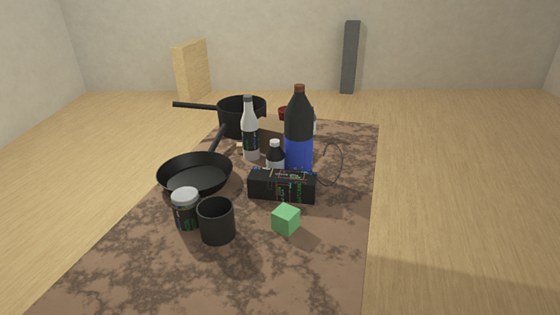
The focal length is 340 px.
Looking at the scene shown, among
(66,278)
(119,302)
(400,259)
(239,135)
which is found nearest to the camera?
(119,302)

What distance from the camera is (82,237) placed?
2008mm

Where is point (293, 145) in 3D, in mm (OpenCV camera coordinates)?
(39, -34, 1014)

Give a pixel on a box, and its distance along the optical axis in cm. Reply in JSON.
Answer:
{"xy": [282, 185], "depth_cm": 98.0}

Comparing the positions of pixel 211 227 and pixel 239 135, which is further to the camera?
pixel 239 135

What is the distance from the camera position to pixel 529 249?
1.88 meters

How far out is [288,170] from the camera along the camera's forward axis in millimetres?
1029

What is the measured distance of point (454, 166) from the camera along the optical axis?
8.547 ft

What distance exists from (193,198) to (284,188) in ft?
0.85

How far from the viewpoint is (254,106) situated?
1475 millimetres

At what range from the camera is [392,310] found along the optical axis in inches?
61.70

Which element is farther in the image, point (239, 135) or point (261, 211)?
point (239, 135)

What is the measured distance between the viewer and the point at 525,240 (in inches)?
76.07

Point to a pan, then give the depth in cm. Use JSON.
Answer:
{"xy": [197, 170], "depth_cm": 115.9}

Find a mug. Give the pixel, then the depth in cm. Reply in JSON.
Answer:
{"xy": [217, 226], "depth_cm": 82.6}

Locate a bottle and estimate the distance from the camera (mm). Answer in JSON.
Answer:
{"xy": [249, 131], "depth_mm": 1155}

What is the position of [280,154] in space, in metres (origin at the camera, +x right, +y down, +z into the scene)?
(0.000, -0.010, 1.039)

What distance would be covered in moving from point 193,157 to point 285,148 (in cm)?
34.1

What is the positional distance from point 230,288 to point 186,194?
26.9 cm

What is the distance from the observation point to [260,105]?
145.2 centimetres

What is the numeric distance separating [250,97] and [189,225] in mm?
453
